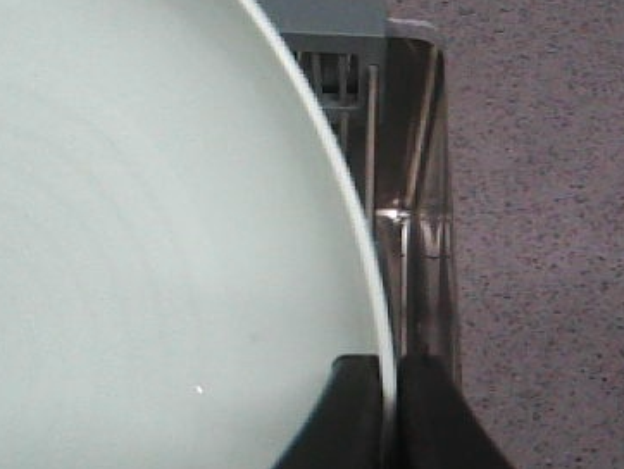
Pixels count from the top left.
distance from camera to the spot at pixel 2,461: 17.2 centimeters.
real distance the spot at pixel 2,461 to the spot at pixel 283,9: 39.5 centimeters.
deeper object, the spot at pixel 285,21 vs the spot at pixel 56,411: The spot at pixel 285,21.
the spot at pixel 478,178 z-depth: 45.2 centimeters.
more remote of the spot at pixel 283,9 and the spot at pixel 223,175: The spot at pixel 283,9.
